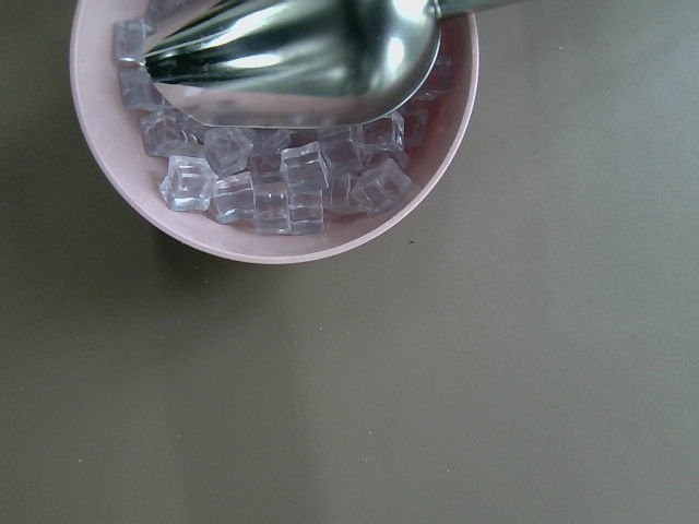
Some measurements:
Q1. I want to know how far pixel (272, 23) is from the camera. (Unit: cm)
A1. 24.0

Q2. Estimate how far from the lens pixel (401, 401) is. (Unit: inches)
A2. 13.6

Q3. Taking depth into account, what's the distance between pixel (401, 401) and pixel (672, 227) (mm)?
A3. 219

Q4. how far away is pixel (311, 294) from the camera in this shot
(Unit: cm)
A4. 34.5

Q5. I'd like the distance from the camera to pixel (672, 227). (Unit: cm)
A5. 34.2

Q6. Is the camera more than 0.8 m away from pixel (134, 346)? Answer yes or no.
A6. no

